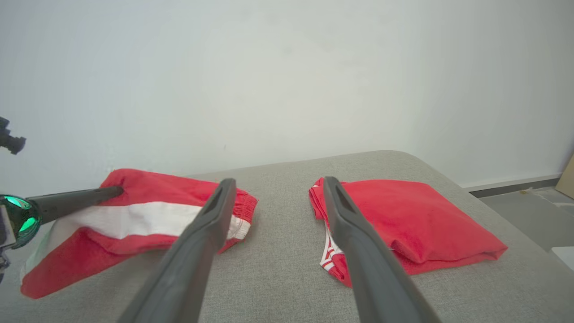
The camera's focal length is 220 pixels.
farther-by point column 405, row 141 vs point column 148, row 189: 0.42 m.
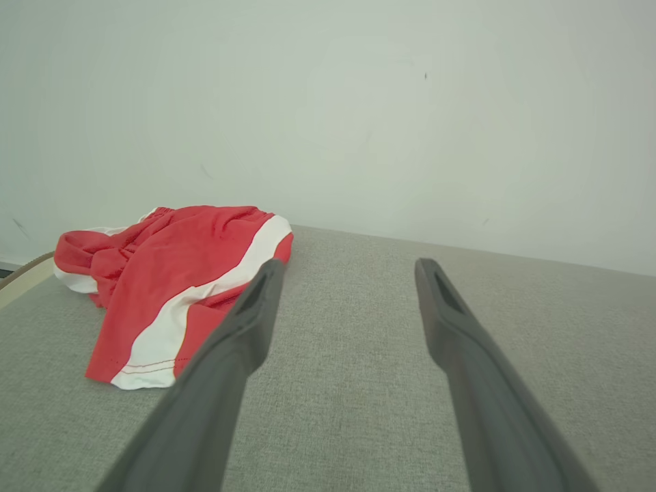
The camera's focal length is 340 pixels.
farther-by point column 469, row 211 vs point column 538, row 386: 0.41 m.
